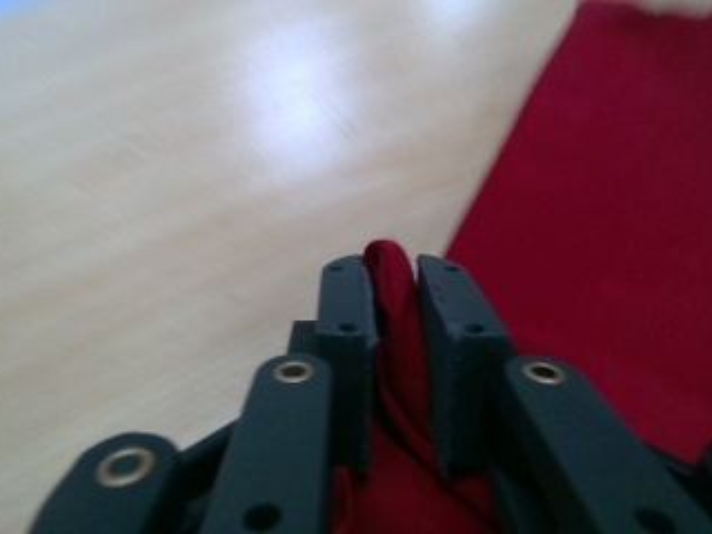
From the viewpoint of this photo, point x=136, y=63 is 248 mm away.
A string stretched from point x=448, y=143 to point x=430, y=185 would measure 24 mm.
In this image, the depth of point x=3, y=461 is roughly 132 mm.
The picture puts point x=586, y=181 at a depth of 173 mm.
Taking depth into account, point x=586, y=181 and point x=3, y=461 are 204 mm apart.
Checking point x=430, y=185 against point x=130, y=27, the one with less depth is point x=430, y=185.
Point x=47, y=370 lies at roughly 148 mm from the camera.
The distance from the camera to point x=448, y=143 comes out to 188 mm.
